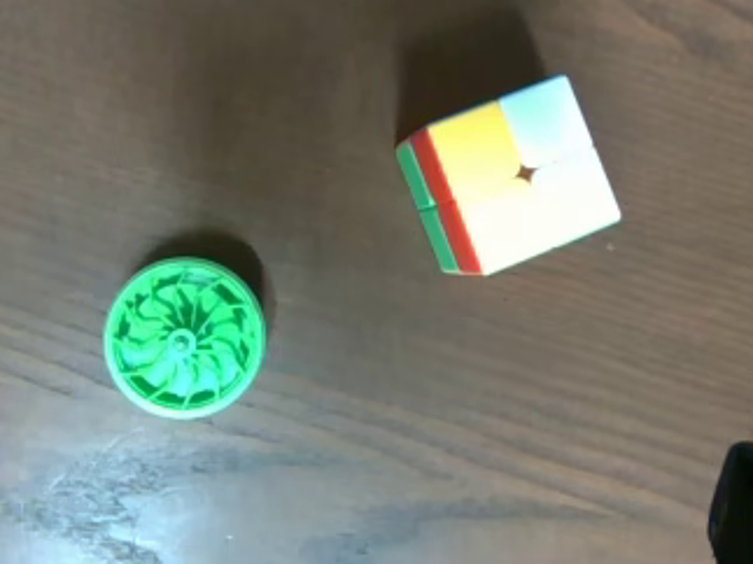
<question>Where does the multicoloured cube at [511, 173] sit, left or right, with respect to the gripper?
(A) left
(B) right</question>
<answer>B</answer>
<question>Is it a move to the right to line the TCP up with the green disc at [185, 336]?
(A) No
(B) Yes</question>
<answer>A</answer>
<question>How far must you still advance to be level with the multicoloured cube at [511, 173]?
(A) 0.314 m
(B) 0.030 m
(C) 0.066 m
(D) 0.144 m</question>
<answer>D</answer>
